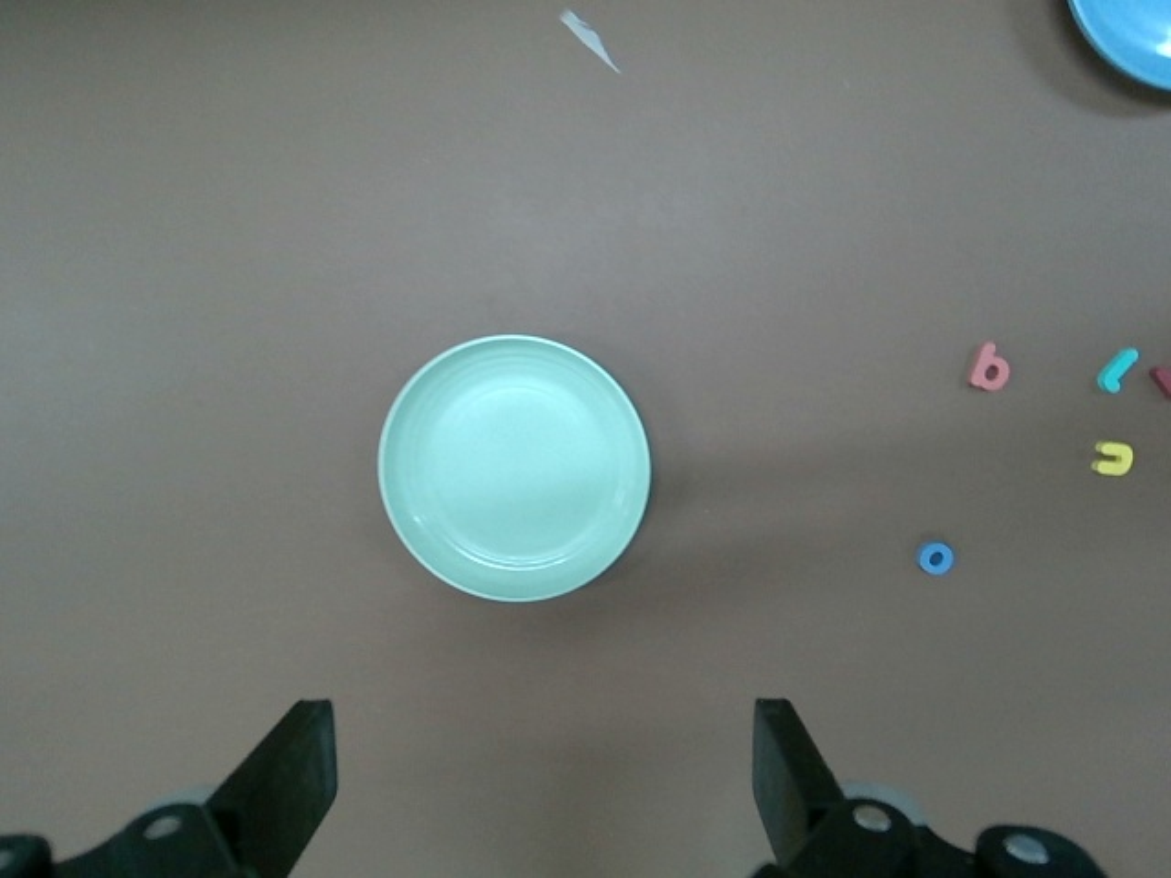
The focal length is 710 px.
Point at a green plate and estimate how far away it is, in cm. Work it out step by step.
Position in the image: (515, 456)
Edge pixels: (379, 468), (650, 468)
Size in the image = 650 − 379 = 271 px
Actual size ≈ 19.8 cm
Depth = focal length × actual size / size in the image = 710 × 19.8 / 271 = 51.9 cm
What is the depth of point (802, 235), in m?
0.510
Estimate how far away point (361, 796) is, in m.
0.586
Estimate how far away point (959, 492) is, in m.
0.536
